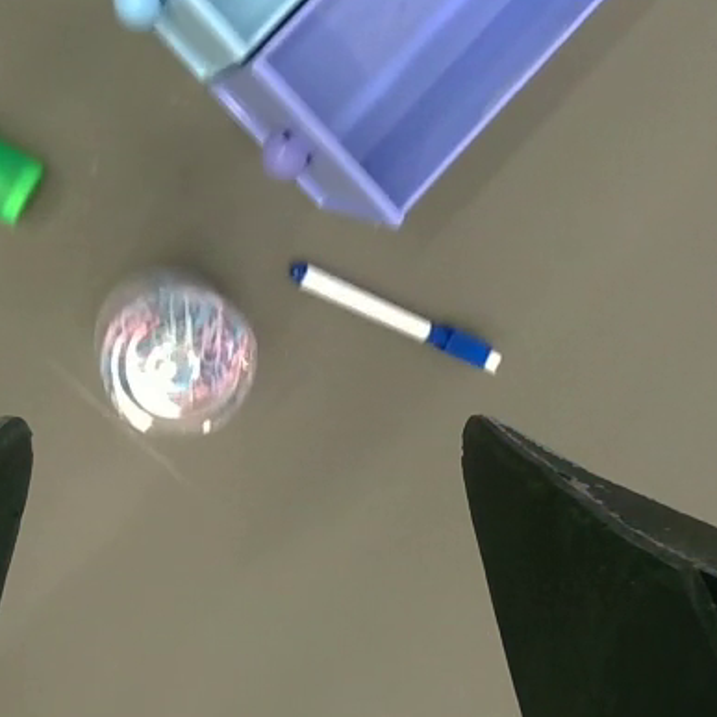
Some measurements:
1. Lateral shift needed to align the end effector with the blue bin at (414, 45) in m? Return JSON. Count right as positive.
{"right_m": 0.069}
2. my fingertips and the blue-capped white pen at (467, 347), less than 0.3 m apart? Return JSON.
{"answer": true}
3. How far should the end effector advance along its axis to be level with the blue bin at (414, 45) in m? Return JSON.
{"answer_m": 0.215}
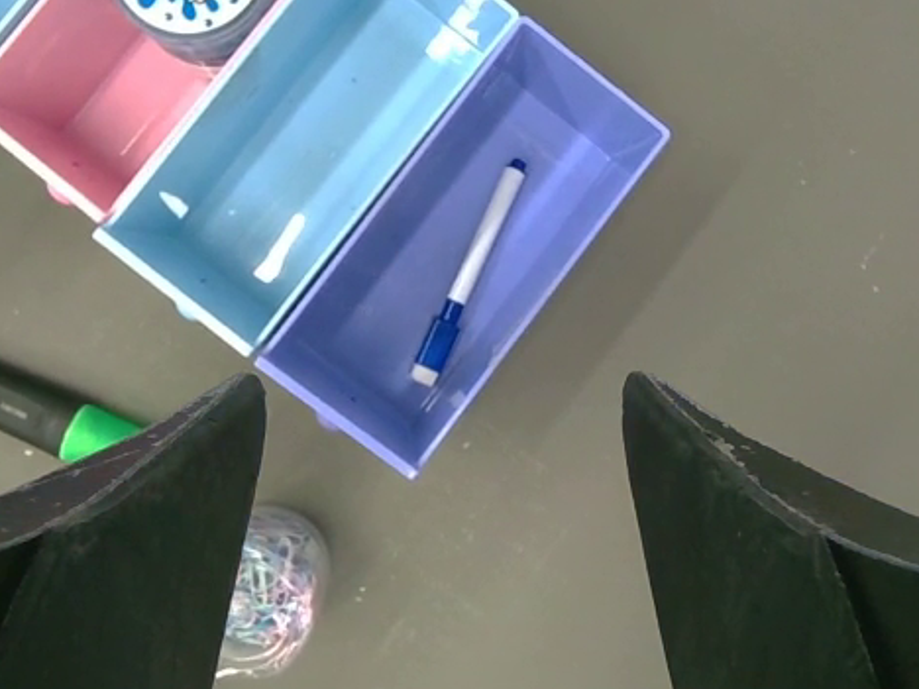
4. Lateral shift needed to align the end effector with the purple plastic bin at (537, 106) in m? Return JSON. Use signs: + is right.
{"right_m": 0.041}
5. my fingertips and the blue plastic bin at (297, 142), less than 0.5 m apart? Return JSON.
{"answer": true}
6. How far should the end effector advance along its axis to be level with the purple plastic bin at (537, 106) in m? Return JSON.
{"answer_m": 0.221}
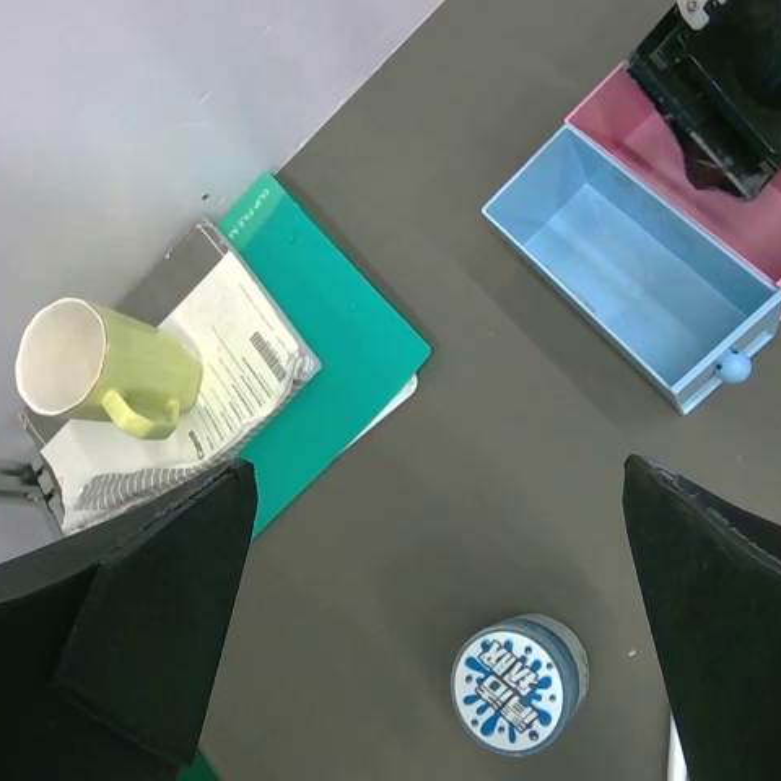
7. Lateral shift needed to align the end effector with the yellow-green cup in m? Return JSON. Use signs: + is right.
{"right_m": -0.220}
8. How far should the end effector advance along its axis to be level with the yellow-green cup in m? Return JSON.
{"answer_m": 0.196}
